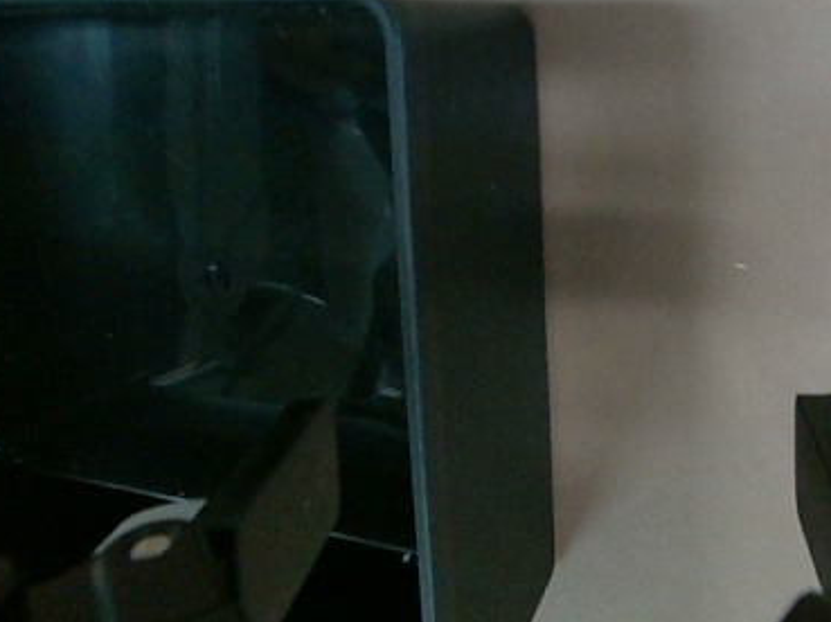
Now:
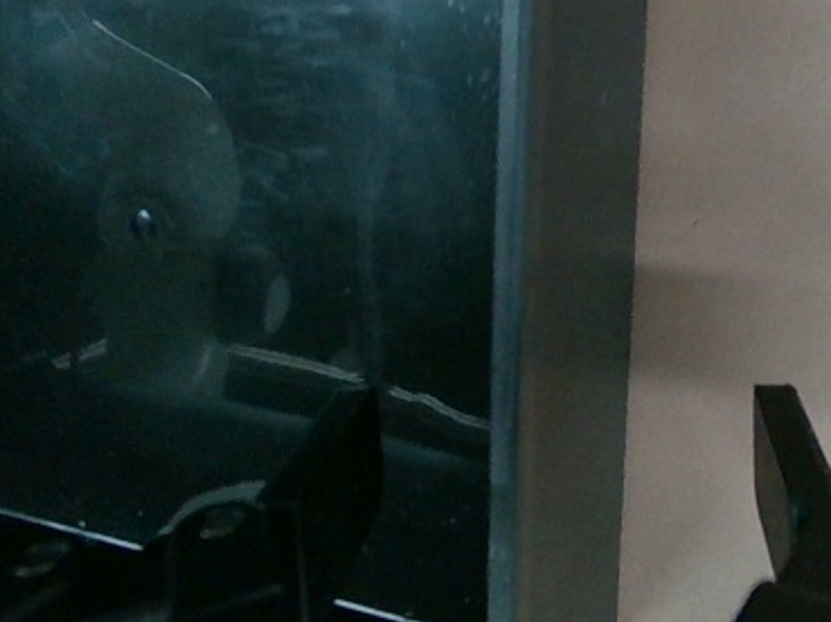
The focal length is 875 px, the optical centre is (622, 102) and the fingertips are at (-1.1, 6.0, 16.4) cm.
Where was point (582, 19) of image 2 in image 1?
[464, 149]
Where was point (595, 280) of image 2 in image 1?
[496, 296]
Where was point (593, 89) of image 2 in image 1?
[476, 181]
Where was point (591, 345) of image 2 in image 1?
[500, 336]
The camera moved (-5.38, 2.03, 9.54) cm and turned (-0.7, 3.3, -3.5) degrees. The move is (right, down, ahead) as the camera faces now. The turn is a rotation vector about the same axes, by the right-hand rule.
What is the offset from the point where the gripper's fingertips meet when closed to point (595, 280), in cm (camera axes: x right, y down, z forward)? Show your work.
In image 1: (496, 296)
Lens distortion: small
Without the rotation = (496, 296) rotated by (0.7, -3.3, 3.5) degrees = (433, 277)
Parallax in x = 433 - 595 = -162 px
Pixels from centre = 433 - 622 = -189 px
Depth = (focal length * move right - pixels from centre * move ahead) / parallax = (875 * (-5.38) - (-189) * 9.54) / (-162) = (-4707.5 - (-1803.06)) / (-162) = -2904.44 / (-162) = 17.9 cm
Right of the camera = (x - centre x) * depth / focal length = (595 - 622) * 17.9 / 875 = -0.6 cm
Down from the camera = (y - centre y) * depth / focal length = (280 - 102) * 17.9 / 875 = 3.6 cm
From the fingertips = (right, down, depth) - fingertips = (-0.6, 3.6, 17.9) - (-1.1, 6.0, 16.4) = (0.5, -2.4, 1.5) cm
Would the fingertips close on that exact spot? no
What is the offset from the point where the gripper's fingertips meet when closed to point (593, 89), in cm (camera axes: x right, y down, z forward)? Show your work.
In image 1: (476, 181)
Lens distortion: small
Without the rotation = (476, 181) rotated by (0.7, -3.3, 3.5) degrees = (420, 160)
Parallax in x = 420 - 593 = -173 px
Pixels from centre = 420 - 622 = -202 px
Depth = (focal length * move right - pixels from centre * move ahead) / parallax = (875 * (-5.38) - (-202) * 9.54) / (-173) = (-4707.5 - (-1927.08)) / (-173) = -2780.42 / (-173) = 16.1 cm
Right of the camera = (x - centre x) * depth / focal length = (593 - 622) * 16.1 / 875 = -0.5 cm
Down from the camera = (y - centre y) * depth / focal length = (89 - 102) * 16.1 / 875 = -0.2 cm
From the fingertips = (right, down, depth) - fingertips = (-0.5, -0.2, 16.1) - (-1.1, 6.0, 16.4) = (0.6, -6.2, -0.3) cm
Would the fingertips close on that exact spot? no
